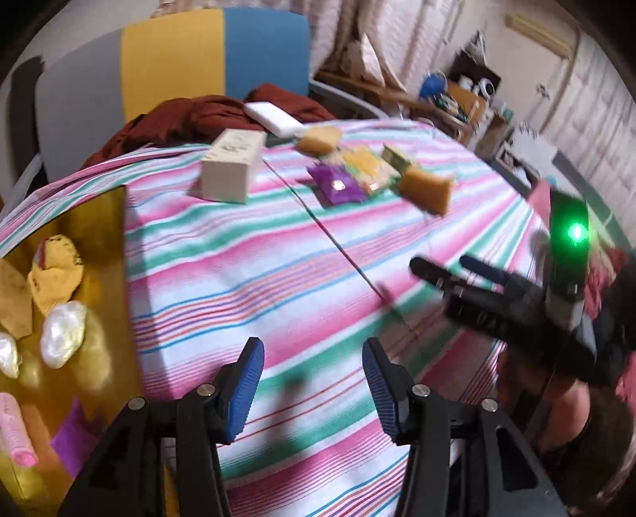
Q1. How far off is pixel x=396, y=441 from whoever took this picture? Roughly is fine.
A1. 6 cm

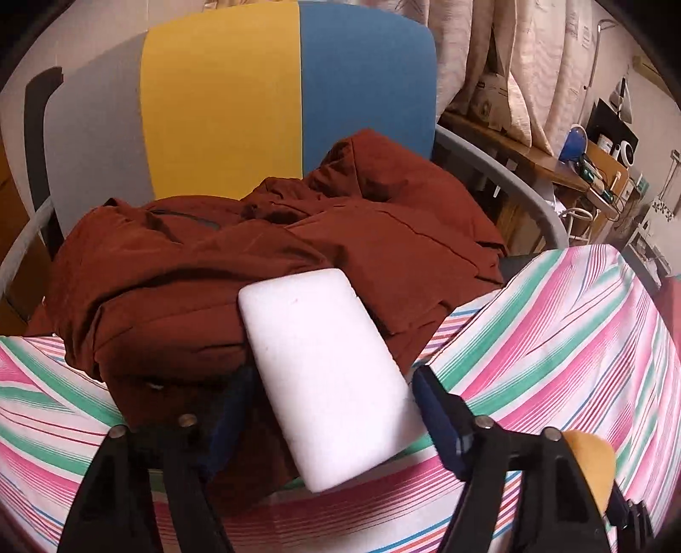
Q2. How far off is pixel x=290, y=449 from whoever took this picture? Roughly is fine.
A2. 8 cm

